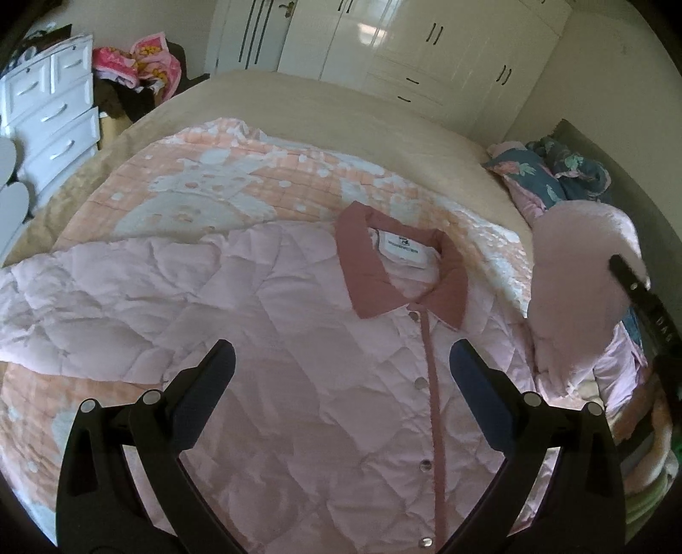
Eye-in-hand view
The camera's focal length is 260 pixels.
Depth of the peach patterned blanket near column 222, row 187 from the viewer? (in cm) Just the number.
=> 41.0
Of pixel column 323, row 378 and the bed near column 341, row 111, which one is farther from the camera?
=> bed near column 341, row 111
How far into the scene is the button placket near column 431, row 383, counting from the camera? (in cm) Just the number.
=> 28.6
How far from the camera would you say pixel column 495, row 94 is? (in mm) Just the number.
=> 1818
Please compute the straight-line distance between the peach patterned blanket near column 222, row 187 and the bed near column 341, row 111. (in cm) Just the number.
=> 69.5
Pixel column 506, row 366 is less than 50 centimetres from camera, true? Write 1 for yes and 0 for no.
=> 1
